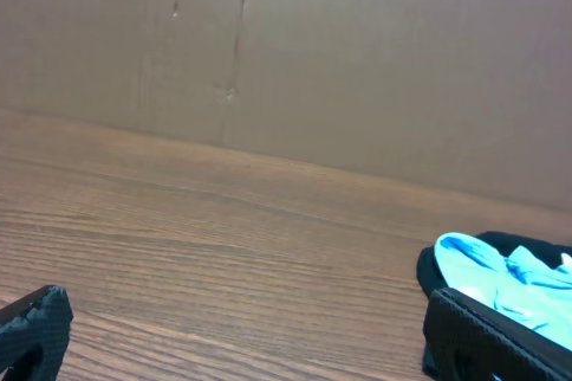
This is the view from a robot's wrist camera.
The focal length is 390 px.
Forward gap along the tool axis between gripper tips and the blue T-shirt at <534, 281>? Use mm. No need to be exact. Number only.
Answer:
238
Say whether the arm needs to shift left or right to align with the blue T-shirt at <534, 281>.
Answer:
right
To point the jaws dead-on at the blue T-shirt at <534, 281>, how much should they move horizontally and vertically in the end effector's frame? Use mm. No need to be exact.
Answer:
right 296 / down 199
